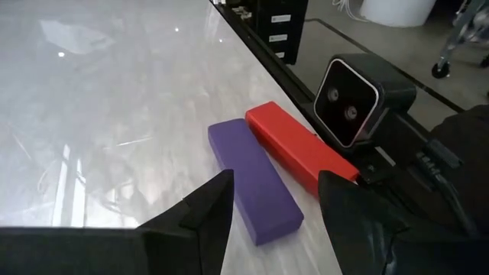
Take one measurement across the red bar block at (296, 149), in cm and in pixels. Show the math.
Physical size ≈ 2.7 cm
Endpoints: (283, 166), (311, 132)
Size in the image = √((311 - 283)² + (166 - 132)²) = 44 px
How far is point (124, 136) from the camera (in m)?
0.167
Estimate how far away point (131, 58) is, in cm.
24.4
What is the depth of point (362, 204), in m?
0.072
